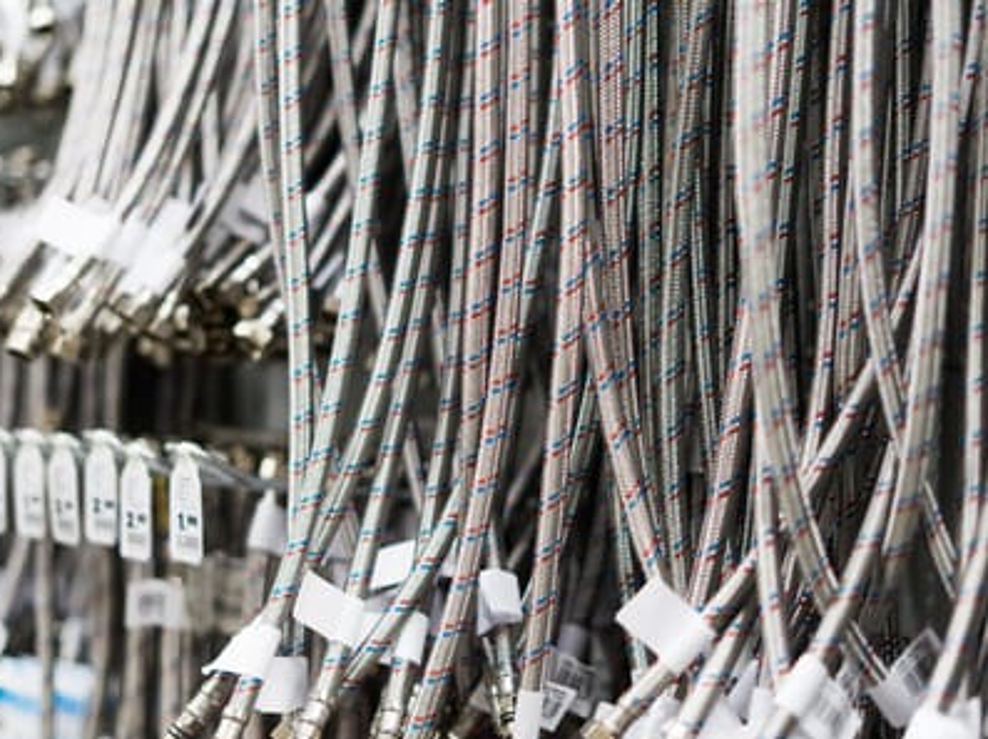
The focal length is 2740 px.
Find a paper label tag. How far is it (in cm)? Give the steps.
Pixel: (185, 511)
Edge pixels: (185, 456), (187, 563)
Apparent span = √((187 − 185)² + (563 − 456)²) = 107 px
Real span ≈ 5.8 cm
Distance = focal length × real span ÷ apparent span = 2740 × 5.8 ÷ 107 = 148.5 cm
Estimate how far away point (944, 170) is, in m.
1.229
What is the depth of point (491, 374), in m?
1.366
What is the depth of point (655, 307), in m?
1.366
